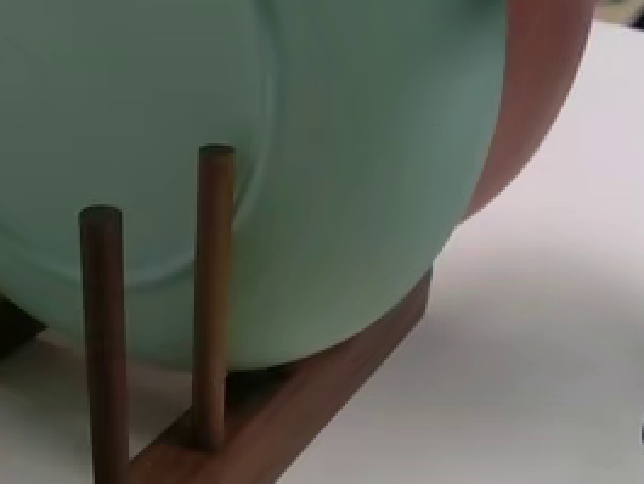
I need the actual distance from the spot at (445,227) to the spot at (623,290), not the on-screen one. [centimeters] 15.3
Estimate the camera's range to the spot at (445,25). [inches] 7.5
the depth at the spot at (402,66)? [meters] 0.189
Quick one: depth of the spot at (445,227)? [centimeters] 21.8
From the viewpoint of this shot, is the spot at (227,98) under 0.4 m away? yes
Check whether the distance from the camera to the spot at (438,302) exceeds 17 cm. yes
